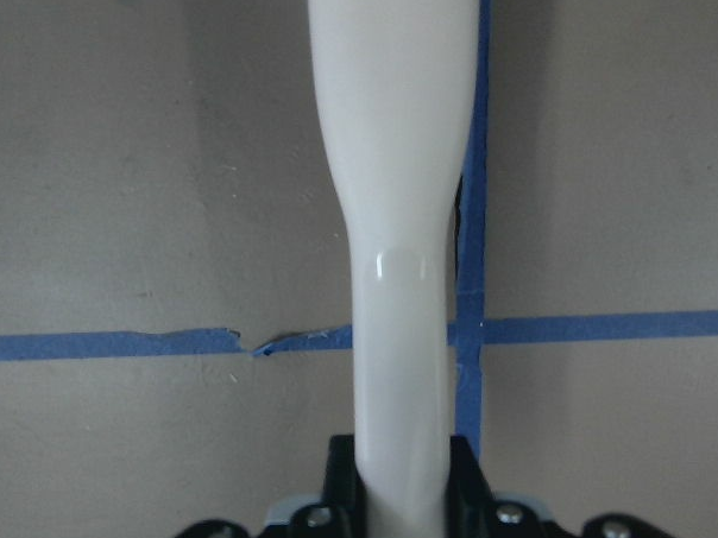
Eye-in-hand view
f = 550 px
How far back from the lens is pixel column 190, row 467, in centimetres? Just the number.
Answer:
21.5
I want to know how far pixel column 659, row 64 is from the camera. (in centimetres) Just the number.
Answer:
17.3
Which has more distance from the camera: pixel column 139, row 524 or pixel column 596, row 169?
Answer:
pixel column 139, row 524
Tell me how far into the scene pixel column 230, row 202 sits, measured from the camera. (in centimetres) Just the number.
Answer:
18.7
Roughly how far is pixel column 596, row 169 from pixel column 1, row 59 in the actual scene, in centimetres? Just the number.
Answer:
19.6
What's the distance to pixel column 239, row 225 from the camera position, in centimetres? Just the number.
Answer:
18.9
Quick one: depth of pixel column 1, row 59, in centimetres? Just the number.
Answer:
17.4
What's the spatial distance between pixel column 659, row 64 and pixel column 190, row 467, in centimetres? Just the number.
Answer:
21.9
